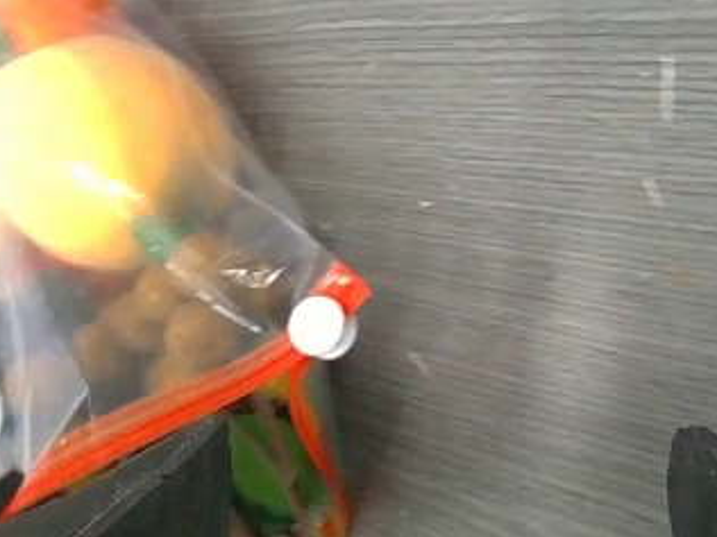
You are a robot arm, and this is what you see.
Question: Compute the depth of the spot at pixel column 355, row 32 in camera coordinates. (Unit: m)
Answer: 0.305 m

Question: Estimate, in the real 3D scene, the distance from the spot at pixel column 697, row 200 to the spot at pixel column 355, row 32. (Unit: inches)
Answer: 5.3 in

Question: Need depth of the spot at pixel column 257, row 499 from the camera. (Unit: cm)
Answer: 27.2 cm

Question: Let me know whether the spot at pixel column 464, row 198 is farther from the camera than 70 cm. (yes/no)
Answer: No

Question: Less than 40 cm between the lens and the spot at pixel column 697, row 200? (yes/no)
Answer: Yes

